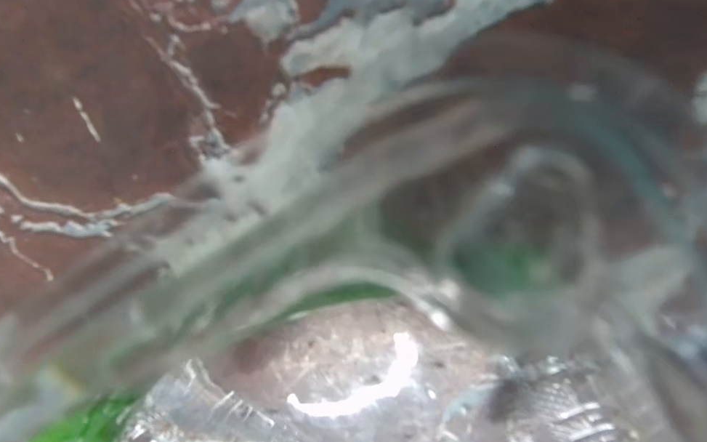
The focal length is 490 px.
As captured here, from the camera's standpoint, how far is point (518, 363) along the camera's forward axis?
102mm

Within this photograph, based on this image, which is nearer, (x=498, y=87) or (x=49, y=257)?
(x=498, y=87)

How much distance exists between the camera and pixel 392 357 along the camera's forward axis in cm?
10.5

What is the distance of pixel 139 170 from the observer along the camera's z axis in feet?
0.31

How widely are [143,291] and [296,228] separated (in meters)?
0.04

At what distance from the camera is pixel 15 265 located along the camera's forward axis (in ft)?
0.35

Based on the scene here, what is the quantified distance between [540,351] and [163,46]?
0.09m

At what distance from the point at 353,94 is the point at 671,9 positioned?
0.05m

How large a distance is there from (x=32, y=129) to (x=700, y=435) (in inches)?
5.80

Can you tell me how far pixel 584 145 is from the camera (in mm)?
84

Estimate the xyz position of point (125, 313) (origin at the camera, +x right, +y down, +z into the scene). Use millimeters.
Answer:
(-51, 19, 109)

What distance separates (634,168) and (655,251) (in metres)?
0.02

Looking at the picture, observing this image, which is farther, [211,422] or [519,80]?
[211,422]

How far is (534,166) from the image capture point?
0.283 ft

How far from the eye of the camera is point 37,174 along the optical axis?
0.10 meters

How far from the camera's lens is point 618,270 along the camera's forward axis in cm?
9.1

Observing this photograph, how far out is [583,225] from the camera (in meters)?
0.09

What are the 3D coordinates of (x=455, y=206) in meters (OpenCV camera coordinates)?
(0.019, -0.003, 0.090)

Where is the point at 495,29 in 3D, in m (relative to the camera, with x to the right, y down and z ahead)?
(0.023, -0.029, 0.078)

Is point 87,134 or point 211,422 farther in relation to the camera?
point 211,422

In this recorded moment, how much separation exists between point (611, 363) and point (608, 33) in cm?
6.0
